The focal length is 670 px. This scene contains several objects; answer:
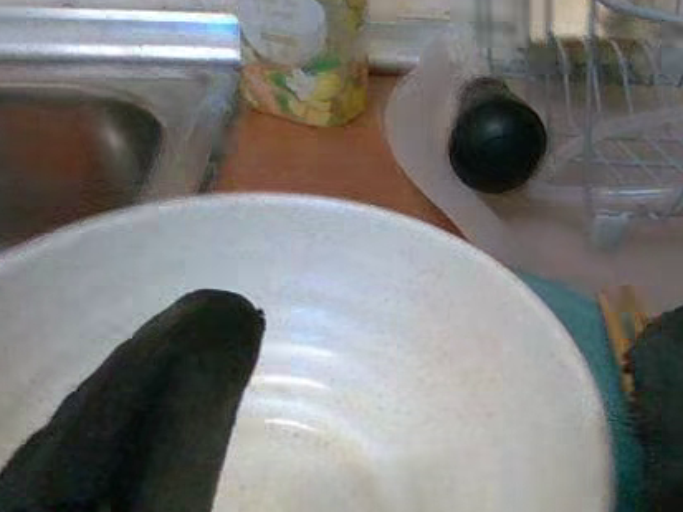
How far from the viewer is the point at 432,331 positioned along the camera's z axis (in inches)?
7.66

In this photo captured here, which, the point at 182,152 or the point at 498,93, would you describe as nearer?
the point at 498,93

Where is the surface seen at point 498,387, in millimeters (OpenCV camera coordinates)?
(41, 35, 172)

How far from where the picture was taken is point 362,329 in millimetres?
208

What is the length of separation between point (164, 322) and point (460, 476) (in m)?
0.111

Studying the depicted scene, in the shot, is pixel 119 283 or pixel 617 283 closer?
pixel 119 283

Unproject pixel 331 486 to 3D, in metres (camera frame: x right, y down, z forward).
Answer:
(-0.002, 0.065, 0.187)

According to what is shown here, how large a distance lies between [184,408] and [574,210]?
0.265 meters

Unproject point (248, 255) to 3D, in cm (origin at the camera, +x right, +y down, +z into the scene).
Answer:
(-2.9, 0.0, 21.3)

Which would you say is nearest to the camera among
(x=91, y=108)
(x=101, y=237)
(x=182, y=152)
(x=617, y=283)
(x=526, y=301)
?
(x=526, y=301)

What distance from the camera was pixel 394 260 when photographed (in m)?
0.203

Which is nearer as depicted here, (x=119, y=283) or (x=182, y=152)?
(x=119, y=283)

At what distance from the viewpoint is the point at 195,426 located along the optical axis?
7.9cm

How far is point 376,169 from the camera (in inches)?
14.74

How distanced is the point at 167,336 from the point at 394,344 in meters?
0.126

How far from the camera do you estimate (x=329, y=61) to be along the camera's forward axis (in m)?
0.392

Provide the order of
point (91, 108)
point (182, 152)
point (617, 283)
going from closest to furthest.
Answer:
1. point (617, 283)
2. point (182, 152)
3. point (91, 108)

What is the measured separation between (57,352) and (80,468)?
139 mm

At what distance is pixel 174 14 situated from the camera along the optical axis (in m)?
0.500

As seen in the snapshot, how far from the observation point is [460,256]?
0.190 m

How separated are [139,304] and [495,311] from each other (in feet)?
0.347

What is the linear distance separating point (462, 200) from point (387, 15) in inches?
9.51

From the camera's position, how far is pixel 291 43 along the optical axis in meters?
0.390
